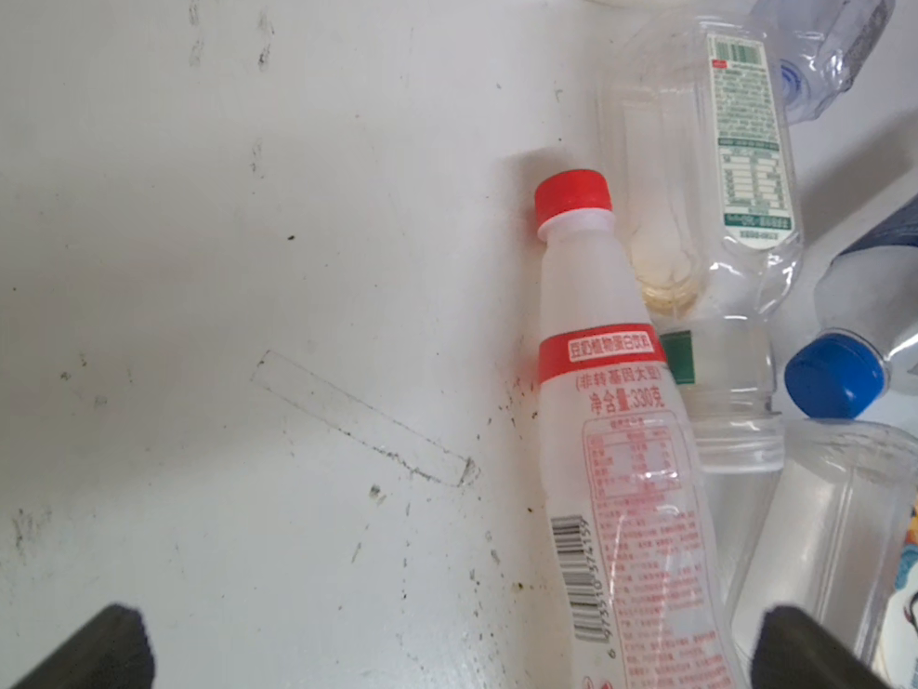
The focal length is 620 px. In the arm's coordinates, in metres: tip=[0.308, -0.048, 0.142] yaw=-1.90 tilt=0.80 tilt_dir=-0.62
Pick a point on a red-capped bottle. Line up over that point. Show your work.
Red-capped bottle: at (635, 504)
Where the gripper would land: (347, 554)
Offset right in the image ≈ 0.081 m
Offset up in the image ≈ 0.016 m
Image right, in the arm's axes = (cos(yaw), sin(yaw)) = (cos(-1.90), sin(-1.90)) = (-0.323, -0.946)
Image up, in the arm's axes = (-sin(yaw), cos(yaw)) = (0.946, -0.323)
Move = offset right × image right + offset up × image up = 0.081 × (-0.323, -0.946) + 0.016 × (0.946, -0.323) = (-0.011, -0.082) m
Target = tip + move = (0.308, -0.048) + (-0.011, -0.082) = (0.297, -0.130) m
Length of the move = √((-0.011)² + (-0.082)²) = 0.083 m
Already lined up (within 0.02 m)? 0.083 ≥ 0.02, so no
